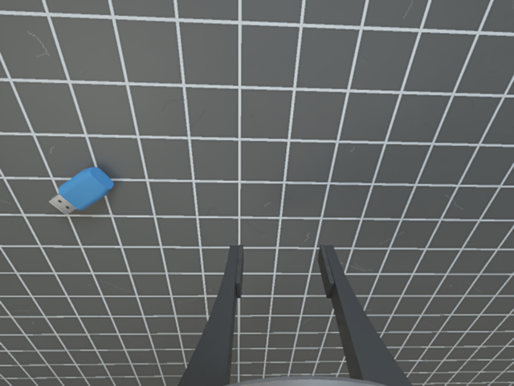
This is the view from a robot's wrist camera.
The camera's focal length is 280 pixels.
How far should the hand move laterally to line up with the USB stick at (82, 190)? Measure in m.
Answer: About 0.110 m to the left.
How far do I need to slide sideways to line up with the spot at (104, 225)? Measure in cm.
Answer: Should be 11.3 cm to the left.
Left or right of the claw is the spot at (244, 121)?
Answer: Confirmed: left.
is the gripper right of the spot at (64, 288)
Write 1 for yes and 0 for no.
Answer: 1
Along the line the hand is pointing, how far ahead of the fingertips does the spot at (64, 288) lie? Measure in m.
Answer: 0.037 m more.
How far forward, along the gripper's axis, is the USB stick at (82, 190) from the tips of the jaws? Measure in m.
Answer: Around 0.027 m forward.
